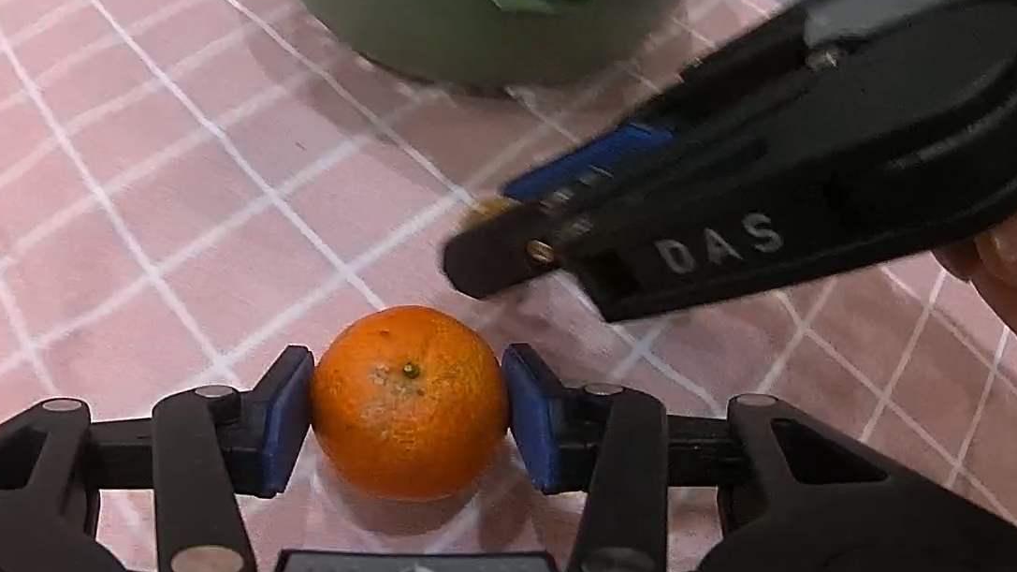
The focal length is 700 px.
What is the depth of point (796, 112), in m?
0.098
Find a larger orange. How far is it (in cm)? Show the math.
Position in the image: (409, 391)
Edges: (400, 307), (417, 499)
Apparent size = √((417 - 400)² + (499 - 307)²) = 193 px
Actual size ≈ 4.0 cm
Distance = focal length × actual size / apparent size = 700 × 4.0 / 193 = 14.5 cm
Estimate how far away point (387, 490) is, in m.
0.134
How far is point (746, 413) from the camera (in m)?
0.093
